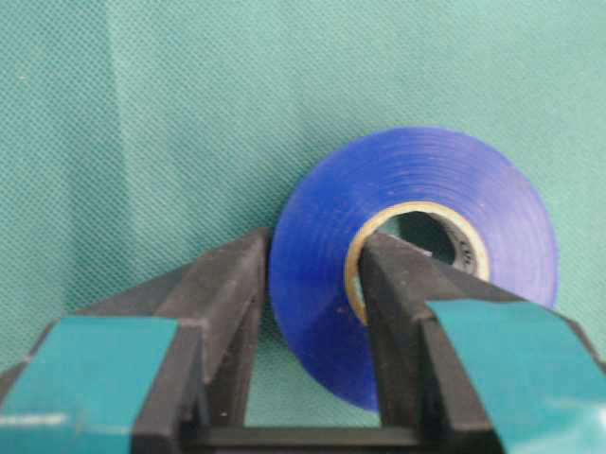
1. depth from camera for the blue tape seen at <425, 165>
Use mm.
approximately 136 mm
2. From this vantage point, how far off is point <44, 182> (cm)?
approximately 15.8 cm
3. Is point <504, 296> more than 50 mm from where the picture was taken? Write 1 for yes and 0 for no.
1
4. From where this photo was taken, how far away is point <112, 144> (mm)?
approximately 159 mm
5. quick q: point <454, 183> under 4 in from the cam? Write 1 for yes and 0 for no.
0
